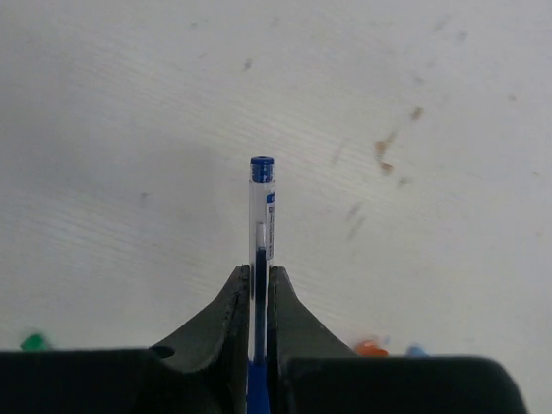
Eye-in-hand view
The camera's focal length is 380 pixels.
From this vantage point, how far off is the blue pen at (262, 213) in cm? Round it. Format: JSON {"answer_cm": 14}
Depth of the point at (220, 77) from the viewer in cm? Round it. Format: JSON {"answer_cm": 21}
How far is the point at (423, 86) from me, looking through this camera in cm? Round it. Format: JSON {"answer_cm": 23}
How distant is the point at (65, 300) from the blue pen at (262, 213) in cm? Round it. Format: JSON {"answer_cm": 14}
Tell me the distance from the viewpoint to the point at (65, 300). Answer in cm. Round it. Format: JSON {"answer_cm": 21}
